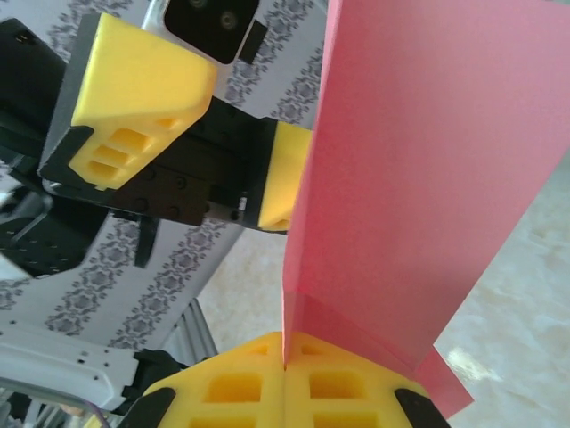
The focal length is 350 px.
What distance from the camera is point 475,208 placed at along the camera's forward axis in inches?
4.20

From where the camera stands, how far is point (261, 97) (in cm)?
77.1

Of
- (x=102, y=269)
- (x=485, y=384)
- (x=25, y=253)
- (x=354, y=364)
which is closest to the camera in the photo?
(x=354, y=364)

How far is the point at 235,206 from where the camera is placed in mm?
190

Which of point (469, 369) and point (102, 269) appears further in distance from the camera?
point (102, 269)

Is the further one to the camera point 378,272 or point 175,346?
point 175,346

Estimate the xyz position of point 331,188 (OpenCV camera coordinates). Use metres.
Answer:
(0.013, -0.008, 0.101)

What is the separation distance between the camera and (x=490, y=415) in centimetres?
26.8

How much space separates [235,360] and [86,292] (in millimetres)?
761

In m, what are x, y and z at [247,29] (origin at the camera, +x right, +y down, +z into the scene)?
(-0.019, -0.091, 0.169)

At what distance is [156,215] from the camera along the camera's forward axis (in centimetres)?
16.1

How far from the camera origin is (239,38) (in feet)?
0.554

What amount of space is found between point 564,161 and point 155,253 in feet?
2.270

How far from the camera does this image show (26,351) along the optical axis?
391 millimetres

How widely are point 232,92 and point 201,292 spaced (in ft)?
1.433

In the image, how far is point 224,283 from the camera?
28.02 inches

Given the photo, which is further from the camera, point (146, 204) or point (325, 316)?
point (146, 204)

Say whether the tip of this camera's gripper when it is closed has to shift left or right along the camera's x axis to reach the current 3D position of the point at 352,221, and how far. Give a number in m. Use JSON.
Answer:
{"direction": "right", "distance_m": 0.019}

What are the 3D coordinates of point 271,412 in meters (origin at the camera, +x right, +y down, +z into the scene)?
(-0.002, 0.031, 0.056)

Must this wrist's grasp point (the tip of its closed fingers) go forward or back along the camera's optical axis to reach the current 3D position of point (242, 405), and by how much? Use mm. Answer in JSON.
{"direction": "back", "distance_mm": 35}

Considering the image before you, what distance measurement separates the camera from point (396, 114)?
0.097m

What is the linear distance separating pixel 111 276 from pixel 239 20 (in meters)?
0.686

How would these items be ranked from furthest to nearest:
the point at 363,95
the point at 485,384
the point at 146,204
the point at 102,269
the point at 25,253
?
the point at 102,269, the point at 485,384, the point at 25,253, the point at 146,204, the point at 363,95

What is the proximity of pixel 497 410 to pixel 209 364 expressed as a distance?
28.9 cm

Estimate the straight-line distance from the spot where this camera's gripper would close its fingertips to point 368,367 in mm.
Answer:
29

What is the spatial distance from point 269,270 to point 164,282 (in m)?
0.279

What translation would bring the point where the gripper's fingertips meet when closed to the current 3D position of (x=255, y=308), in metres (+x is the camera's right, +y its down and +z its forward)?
(-0.051, 0.116, 0.490)
